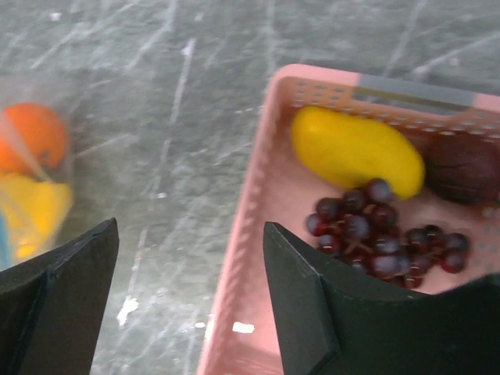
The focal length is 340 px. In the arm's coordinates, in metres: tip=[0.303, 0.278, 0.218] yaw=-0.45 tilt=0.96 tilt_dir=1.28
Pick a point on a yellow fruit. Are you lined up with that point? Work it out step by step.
Yellow fruit: pixel (350, 148)
Spot straight below the gripper: (232, 220)
Error right in the image ≈ 0.096 m
Error up in the image ≈ 0.061 m
Image right, in the arm's axes = (cos(yaw), sin(yaw)) = (cos(-0.45), sin(-0.45)) = (0.900, -0.435)
Image up, in the arm's axes = (-sin(yaw), cos(yaw)) = (0.435, 0.900)
Move = error right * image right + error up * image up = 0.096 * (0.900, -0.435) + 0.061 * (0.435, 0.900) = (0.113, 0.013) m
Goal = tip + move = (0.303, 0.278) + (0.113, 0.013) = (0.416, 0.291) m
Distance to move = sqrt(0.113^2 + 0.013^2) = 0.114 m
Lined up (within 0.02 m)? 0.114 >= 0.02, so no
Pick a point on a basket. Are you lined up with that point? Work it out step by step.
Basket: pixel (426, 109)
Spot straight below the gripper: (232, 220)
Error right in the image ≈ 0.153 m
Error up in the image ≈ 0.090 m
Image right, in the arm's axes = (cos(yaw), sin(yaw)) = (cos(-0.45), sin(-0.45)) = (0.900, -0.435)
Image up, in the arm's axes = (-sin(yaw), cos(yaw)) = (0.435, 0.900)
Move = error right * image right + error up * image up = 0.153 * (0.900, -0.435) + 0.090 * (0.435, 0.900) = (0.177, 0.014) m
Goal = tip + move = (0.303, 0.278) + (0.177, 0.014) = (0.480, 0.292) m
Distance to move = sqrt(0.177^2 + 0.014^2) = 0.178 m
Lined up (within 0.02 m)? 0.178 >= 0.02, so no
